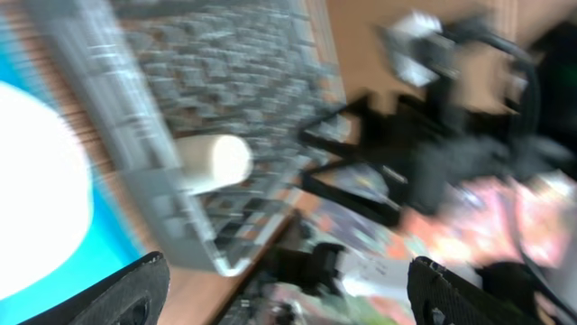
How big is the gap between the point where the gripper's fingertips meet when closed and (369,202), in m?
0.12

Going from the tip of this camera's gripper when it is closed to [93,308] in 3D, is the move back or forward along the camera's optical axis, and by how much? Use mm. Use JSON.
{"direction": "back", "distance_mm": 35}

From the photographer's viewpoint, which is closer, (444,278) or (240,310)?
(444,278)

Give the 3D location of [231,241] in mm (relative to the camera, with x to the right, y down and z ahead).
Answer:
(-84, 112, 419)

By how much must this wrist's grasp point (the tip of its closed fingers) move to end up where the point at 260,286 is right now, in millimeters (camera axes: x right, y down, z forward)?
(-53, 192, 440)

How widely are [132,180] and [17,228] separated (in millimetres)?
106

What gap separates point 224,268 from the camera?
0.36 meters

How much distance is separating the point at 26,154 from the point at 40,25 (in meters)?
0.12

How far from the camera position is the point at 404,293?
421mm

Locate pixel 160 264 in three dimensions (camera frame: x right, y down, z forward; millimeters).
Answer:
(-40, 31, 90)

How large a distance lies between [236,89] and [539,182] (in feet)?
1.39

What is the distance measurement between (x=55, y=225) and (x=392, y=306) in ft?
3.87

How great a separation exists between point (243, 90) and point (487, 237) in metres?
0.87

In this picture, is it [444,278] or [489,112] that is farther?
[489,112]

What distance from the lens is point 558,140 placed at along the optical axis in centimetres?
19.9

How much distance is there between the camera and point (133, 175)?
330mm

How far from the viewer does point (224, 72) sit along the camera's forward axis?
0.48 metres

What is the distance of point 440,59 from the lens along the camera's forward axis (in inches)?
7.30

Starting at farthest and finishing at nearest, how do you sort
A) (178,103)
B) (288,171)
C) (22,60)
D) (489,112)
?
(288,171) → (178,103) → (22,60) → (489,112)

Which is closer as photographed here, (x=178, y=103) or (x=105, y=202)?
(x=105, y=202)

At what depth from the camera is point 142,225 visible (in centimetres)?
37.1

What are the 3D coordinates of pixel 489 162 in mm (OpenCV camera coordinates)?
(144, -1, 210)

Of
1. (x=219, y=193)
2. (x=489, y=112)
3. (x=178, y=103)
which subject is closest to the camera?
(x=489, y=112)

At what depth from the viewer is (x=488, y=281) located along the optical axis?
38.3 cm

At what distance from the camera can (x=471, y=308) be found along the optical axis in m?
0.06

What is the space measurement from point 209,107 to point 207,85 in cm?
3.5

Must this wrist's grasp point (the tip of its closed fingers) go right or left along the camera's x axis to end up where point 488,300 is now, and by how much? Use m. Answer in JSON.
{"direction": "right", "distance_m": 0.045}
